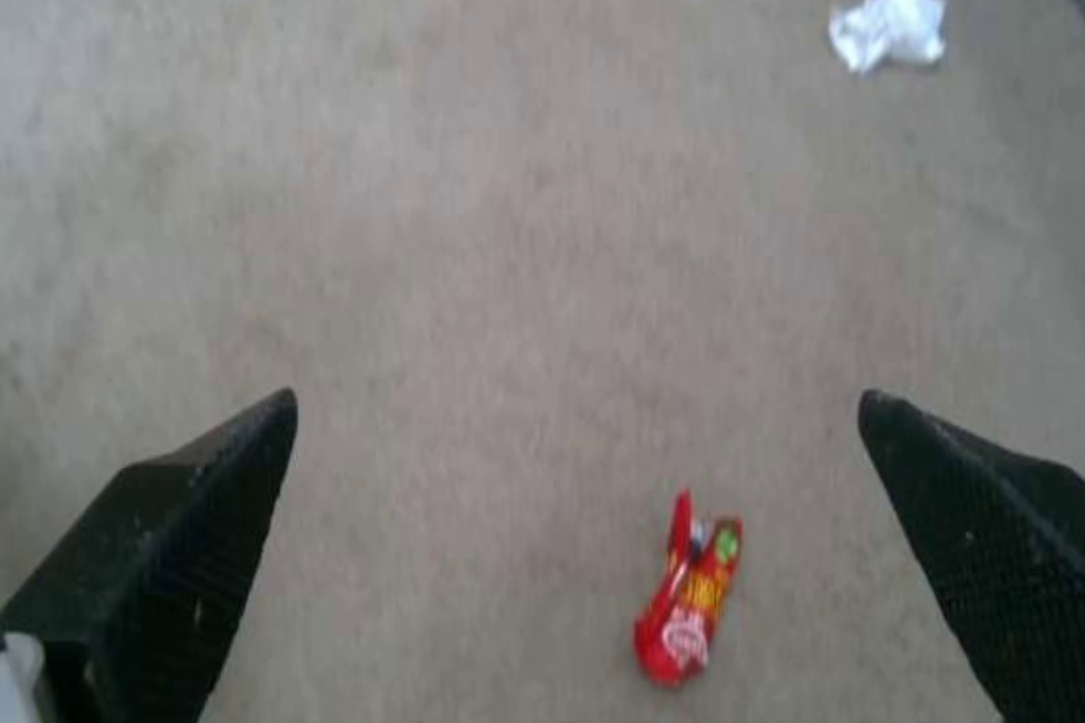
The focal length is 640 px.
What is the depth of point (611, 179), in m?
0.428
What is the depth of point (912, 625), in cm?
31.5
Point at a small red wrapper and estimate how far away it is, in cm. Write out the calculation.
Pixel: (689, 595)
Edges: (661, 583), (723, 604)
Apparent size = sqrt((723 - 661)^2 + (604 - 583)^2) = 65 px
True size: about 3.1 cm
Depth = focal length * true size / apparent size = 640 * 3.1 / 65 = 30.5 cm
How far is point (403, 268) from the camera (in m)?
0.383
